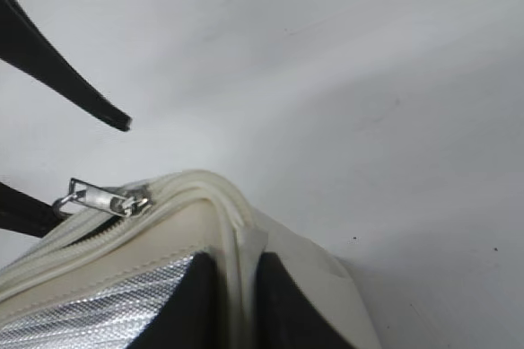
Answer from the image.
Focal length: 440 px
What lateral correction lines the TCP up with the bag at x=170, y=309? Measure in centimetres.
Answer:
left: 1.4 centimetres
